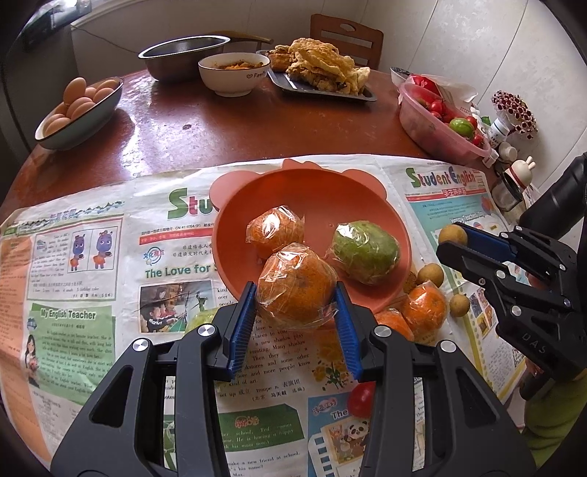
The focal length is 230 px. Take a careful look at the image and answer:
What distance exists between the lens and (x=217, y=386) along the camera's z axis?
121 millimetres

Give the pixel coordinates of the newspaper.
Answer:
(91, 257)

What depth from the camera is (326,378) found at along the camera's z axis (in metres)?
0.136

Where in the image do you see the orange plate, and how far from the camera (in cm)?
(396, 228), 18.7 cm

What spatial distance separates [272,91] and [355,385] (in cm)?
41.5

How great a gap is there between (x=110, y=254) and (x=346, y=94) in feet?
1.345

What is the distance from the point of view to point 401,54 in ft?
2.453

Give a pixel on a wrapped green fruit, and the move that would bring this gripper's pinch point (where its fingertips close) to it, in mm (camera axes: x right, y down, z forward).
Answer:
[367, 251], offset (51, -23, 18)

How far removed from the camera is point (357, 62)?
0.895 m

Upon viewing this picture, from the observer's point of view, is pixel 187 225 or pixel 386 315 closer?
pixel 386 315

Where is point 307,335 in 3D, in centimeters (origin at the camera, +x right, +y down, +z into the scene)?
(1.1, 7.2, 15.1)

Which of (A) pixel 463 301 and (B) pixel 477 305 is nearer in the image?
(A) pixel 463 301

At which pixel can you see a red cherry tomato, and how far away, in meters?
(361, 400), 0.113 meters

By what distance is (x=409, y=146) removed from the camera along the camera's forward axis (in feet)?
1.037

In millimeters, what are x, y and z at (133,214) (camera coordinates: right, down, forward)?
(-145, -18, 168)

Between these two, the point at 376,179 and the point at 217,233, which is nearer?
the point at 217,233

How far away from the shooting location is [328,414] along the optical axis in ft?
0.399

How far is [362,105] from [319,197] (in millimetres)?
285

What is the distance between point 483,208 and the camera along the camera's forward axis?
283mm

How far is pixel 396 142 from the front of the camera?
313 millimetres

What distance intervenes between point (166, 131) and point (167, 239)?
0.558 feet
